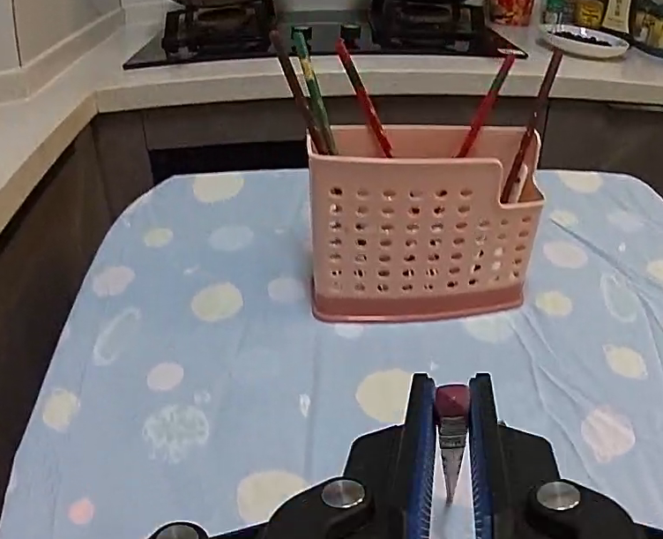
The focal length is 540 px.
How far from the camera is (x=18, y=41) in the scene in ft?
2.501

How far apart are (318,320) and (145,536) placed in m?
0.226

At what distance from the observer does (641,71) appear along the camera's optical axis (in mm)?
920

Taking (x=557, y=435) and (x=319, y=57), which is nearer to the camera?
(x=557, y=435)

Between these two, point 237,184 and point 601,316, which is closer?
point 601,316

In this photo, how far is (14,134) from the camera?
2.214 feet

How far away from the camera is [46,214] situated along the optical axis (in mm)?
683

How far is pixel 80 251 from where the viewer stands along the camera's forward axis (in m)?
0.809

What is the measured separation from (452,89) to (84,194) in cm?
63.4

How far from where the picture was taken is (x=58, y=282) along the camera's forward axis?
28.47 inches

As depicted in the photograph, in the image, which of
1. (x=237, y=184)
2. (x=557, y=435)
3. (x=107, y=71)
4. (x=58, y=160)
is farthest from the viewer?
(x=107, y=71)

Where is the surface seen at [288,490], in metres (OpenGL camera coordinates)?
(-0.032, -0.138, -0.323)

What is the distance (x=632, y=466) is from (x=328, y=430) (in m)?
0.212

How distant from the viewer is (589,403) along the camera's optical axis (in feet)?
1.192

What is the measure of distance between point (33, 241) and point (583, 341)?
0.656 meters

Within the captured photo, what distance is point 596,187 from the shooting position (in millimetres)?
632

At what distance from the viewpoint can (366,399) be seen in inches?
15.05

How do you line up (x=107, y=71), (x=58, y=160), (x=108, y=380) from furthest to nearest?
(x=107, y=71), (x=58, y=160), (x=108, y=380)

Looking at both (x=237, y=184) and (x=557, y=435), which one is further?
(x=237, y=184)

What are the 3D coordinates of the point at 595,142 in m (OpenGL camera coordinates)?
(0.498, 0.245, -0.929)

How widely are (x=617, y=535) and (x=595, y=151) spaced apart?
103.3 cm

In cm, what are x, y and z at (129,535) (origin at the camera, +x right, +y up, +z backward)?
(-13.3, -16.2, -29.3)

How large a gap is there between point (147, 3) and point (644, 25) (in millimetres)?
1279
